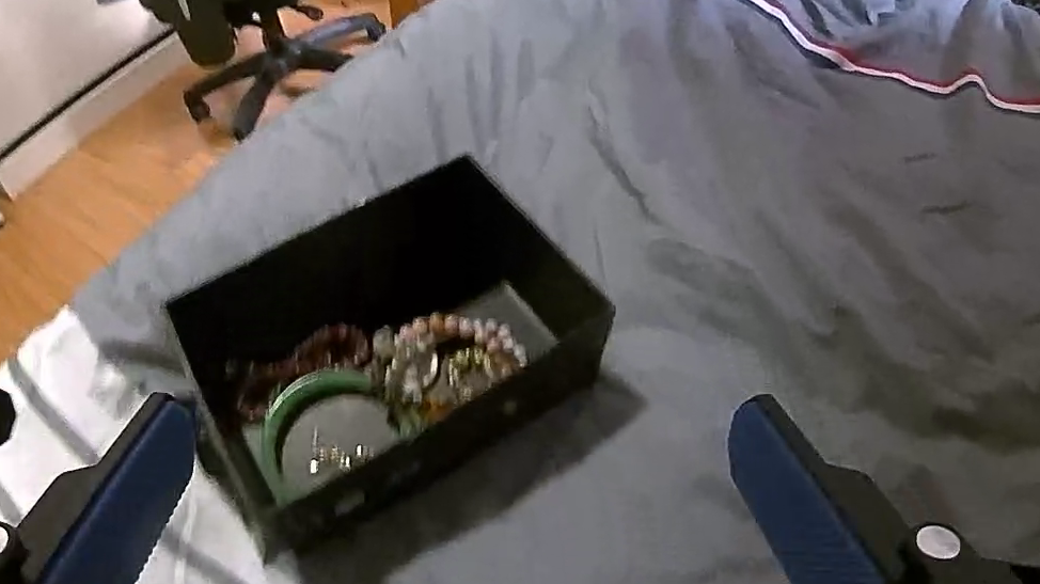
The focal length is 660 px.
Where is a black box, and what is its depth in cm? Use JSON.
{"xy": [443, 242], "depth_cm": 36.0}
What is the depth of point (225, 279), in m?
0.295
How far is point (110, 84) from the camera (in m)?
1.870
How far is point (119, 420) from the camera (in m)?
0.286
